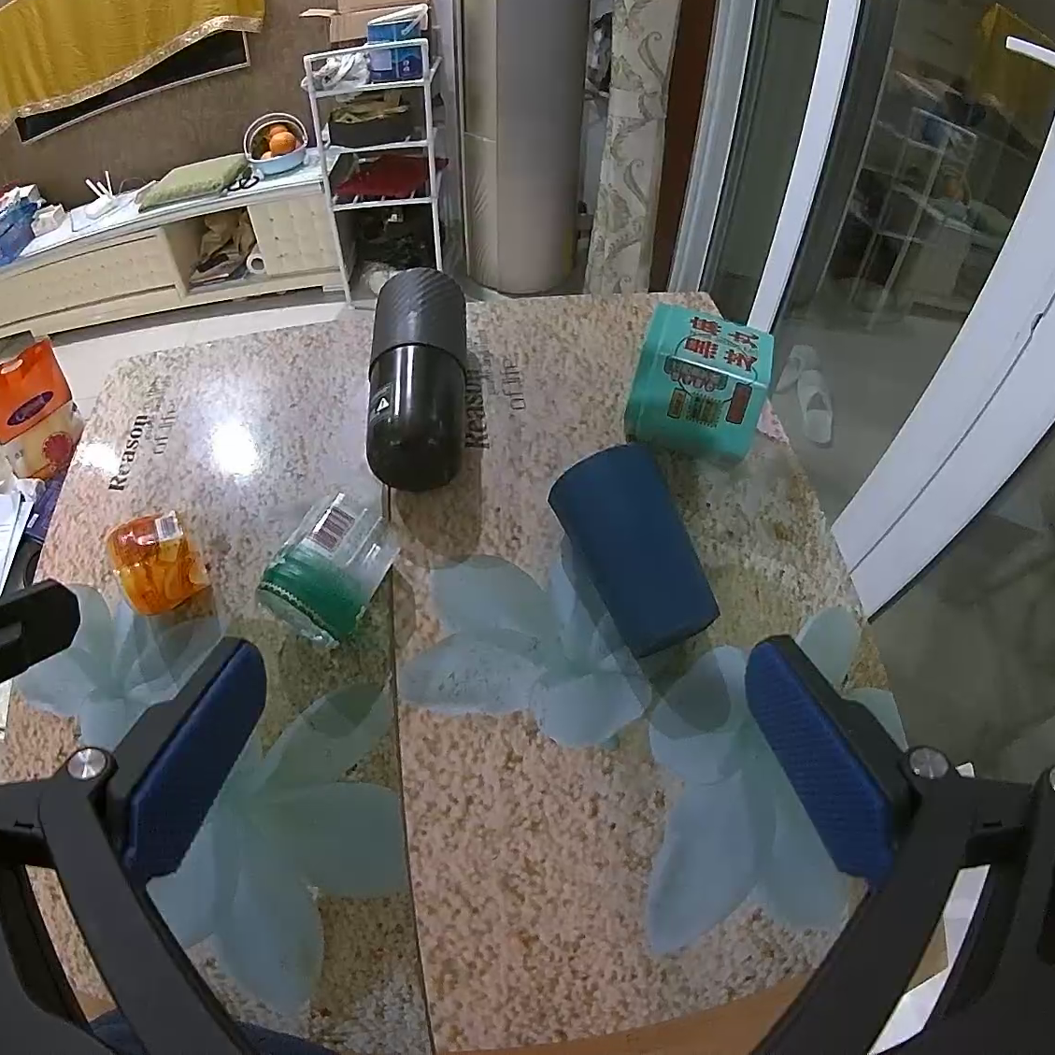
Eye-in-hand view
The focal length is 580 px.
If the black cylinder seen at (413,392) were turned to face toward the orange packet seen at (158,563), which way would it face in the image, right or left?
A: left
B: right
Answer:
A: left
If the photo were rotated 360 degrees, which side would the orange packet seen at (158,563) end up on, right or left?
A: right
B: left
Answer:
B: left
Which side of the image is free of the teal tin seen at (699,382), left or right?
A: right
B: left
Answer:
B: left
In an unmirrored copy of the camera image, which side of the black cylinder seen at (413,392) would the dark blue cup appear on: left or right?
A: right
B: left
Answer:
A: right
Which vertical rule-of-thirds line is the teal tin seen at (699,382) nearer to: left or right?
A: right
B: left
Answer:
A: right
